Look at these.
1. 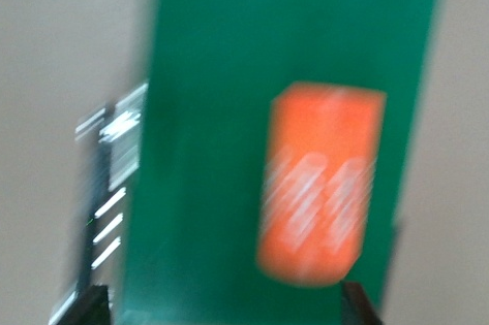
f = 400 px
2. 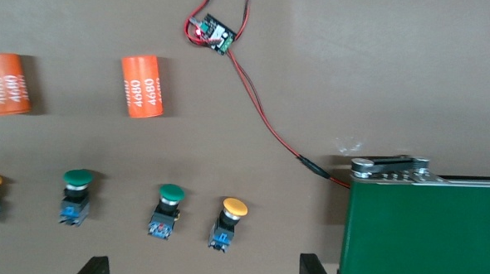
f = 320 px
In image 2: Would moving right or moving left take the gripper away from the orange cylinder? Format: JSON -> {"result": "right"}
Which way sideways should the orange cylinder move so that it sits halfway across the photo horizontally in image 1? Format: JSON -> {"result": "left"}
